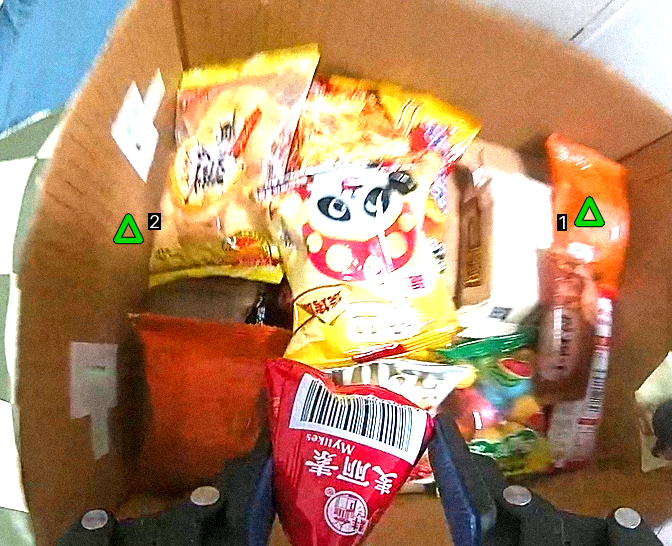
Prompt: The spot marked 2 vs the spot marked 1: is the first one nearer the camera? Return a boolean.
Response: True

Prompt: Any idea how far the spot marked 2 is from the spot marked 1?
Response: 0.268 metres.

